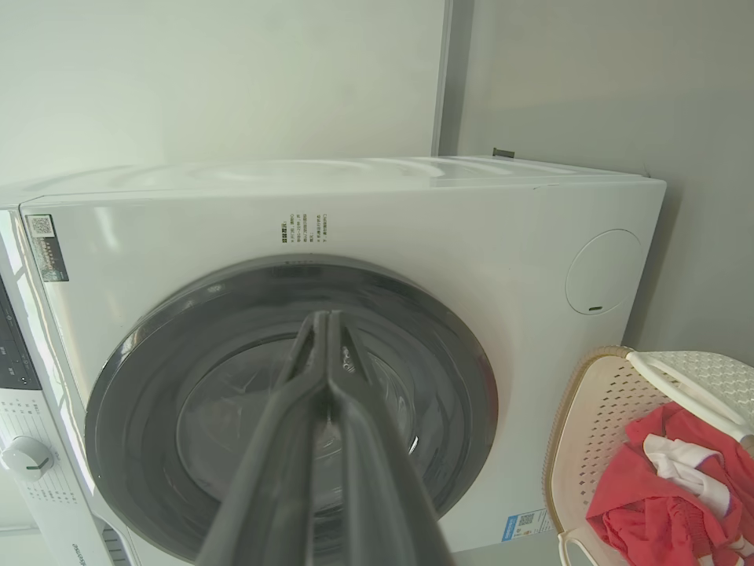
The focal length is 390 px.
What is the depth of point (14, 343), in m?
0.454
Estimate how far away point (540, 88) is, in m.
0.701
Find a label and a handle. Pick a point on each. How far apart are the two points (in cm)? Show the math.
Label: at (301, 226), depth ≈ 40.1 cm
Handle: at (727, 421), depth ≈ 26.9 cm
Gap in the image plane ≈ 36.3 cm
Depth gap = 40.1 - 26.9 = 13.2 cm
Distance = √(gap in the image plane² + depth gap²) = √(36.3² + 13.2²) = 38.6 cm
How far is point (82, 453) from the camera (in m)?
0.505
